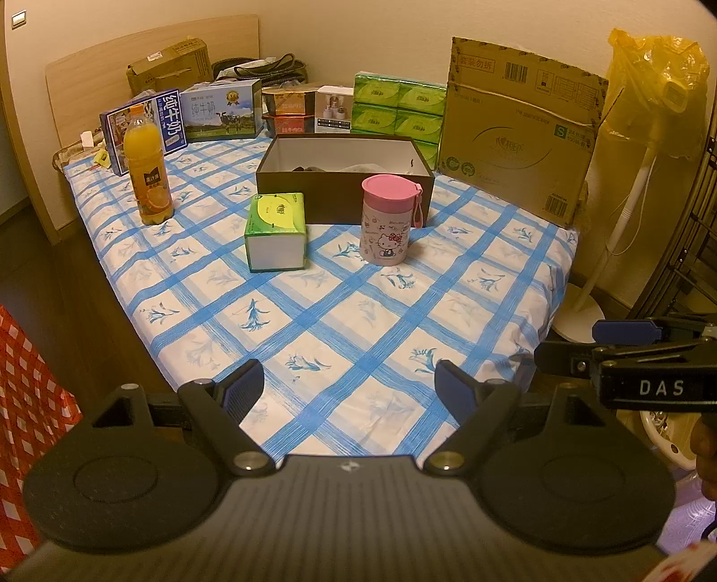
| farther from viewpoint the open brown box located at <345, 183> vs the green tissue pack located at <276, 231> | The open brown box. |
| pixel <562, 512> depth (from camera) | 3.8 centimetres. |
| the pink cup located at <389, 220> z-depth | 52.5 centimetres. |
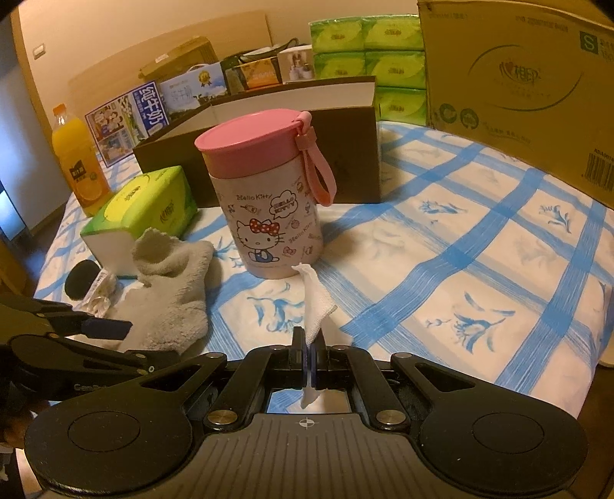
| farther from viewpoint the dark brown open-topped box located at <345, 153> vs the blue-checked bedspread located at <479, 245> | The dark brown open-topped box. |
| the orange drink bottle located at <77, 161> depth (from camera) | 43.3 centimetres. |
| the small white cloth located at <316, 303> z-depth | 13.0 centimetres. |
